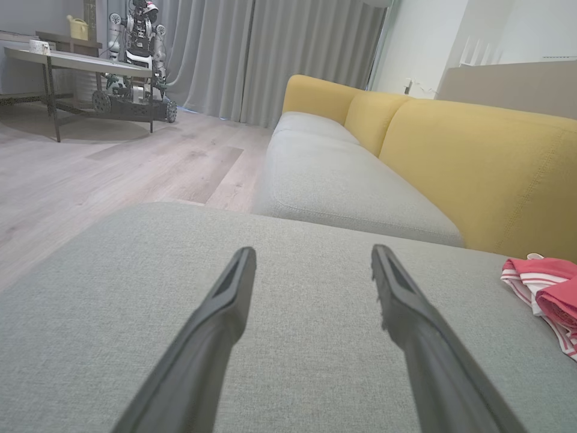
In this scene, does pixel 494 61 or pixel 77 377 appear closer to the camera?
pixel 77 377

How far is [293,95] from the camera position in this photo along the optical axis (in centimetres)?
263.0

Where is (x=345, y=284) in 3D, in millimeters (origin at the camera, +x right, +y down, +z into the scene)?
(73, 88, 376)

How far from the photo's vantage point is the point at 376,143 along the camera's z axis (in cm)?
173.9

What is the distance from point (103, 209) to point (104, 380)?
1.12m

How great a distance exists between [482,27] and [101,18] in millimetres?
3169

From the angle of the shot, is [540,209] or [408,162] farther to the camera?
[408,162]

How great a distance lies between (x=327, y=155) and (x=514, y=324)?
858mm

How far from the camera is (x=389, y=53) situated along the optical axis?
2.73 metres

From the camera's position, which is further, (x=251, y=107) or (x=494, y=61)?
(x=251, y=107)

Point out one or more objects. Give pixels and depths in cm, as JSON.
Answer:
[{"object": "yellow sofa backrest", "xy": [498, 168], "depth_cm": 73.8}]

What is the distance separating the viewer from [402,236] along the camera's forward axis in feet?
2.41

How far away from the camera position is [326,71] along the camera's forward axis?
130.25 inches

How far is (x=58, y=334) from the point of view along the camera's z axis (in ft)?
0.87

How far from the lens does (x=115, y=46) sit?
2.34 metres

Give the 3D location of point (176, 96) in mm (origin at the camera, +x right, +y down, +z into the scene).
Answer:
(-1303, -1399, 3445)

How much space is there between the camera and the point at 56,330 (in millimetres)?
268

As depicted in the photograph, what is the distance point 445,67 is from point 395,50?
1094mm
